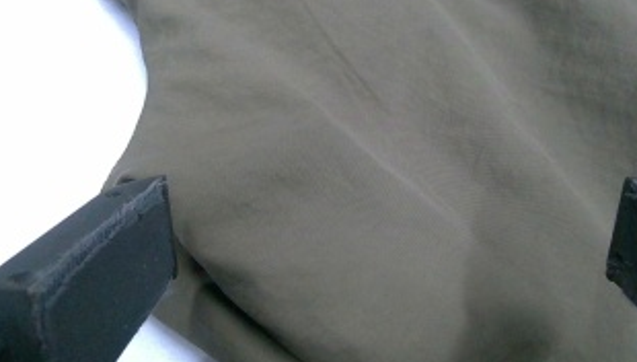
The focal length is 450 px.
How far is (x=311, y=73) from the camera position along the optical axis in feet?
0.524

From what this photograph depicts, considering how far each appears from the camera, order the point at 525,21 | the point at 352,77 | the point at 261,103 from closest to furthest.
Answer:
the point at 261,103 < the point at 352,77 < the point at 525,21

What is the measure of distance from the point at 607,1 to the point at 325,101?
128 mm

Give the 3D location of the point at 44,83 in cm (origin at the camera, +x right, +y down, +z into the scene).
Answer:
(-9.7, -3.5, 16.4)

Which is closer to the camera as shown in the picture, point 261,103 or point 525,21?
point 261,103

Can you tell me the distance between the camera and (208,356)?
0.395 feet

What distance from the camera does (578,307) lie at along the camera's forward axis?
0.395 feet

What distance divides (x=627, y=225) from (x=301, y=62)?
0.115 meters

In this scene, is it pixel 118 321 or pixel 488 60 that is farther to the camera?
pixel 488 60

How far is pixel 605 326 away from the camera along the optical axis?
0.114m

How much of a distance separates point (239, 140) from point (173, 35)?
0.056m

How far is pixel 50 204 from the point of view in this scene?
0.139 m

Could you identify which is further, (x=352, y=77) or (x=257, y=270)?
(x=352, y=77)

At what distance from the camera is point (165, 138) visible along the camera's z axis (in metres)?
0.117

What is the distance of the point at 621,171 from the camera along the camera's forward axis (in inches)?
6.09

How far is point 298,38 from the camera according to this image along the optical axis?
0.545 ft

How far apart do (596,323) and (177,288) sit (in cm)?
11.0

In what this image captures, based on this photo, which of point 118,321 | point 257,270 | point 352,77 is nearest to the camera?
point 118,321

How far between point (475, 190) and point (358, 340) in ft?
0.210

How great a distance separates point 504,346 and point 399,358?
1.24 inches

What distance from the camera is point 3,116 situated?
0.506 ft

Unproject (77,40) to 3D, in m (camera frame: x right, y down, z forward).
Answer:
(-0.093, -0.055, 0.177)

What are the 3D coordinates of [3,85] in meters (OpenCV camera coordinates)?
(-0.109, -0.033, 0.161)
